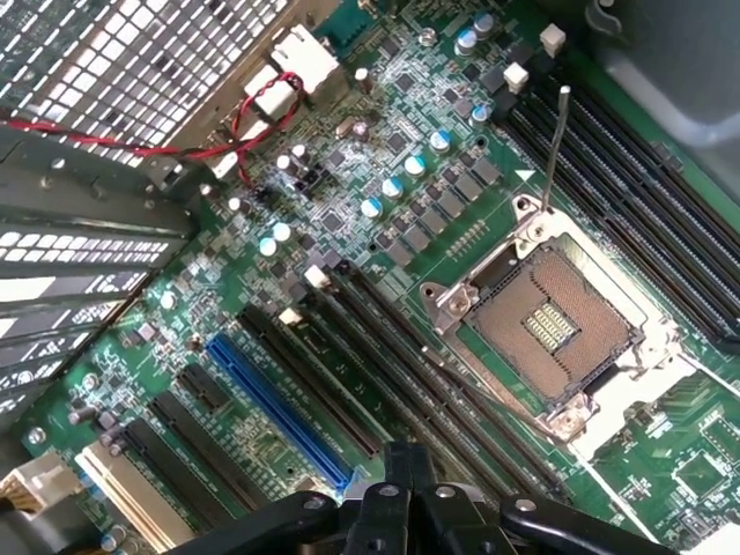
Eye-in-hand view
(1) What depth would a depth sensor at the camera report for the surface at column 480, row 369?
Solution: 205mm.
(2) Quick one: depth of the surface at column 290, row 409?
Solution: I'd say 213mm.
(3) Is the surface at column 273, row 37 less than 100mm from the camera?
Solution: No
